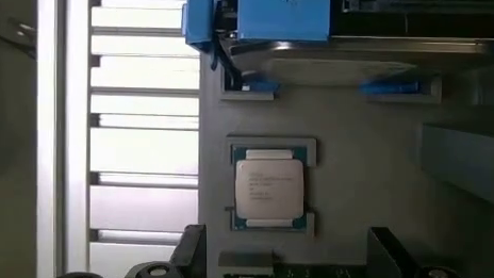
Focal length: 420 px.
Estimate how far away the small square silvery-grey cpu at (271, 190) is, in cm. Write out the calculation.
Real size ~ 4.2 cm
Endpoints: (235, 190), (303, 190)
Size in the image = 303 - 235 = 68 px
Distance = focal length * real size / size in the image = 420 * 4.2 / 68 = 25.9 cm
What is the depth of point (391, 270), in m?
0.12
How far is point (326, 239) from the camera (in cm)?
27.5
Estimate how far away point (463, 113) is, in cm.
26.8
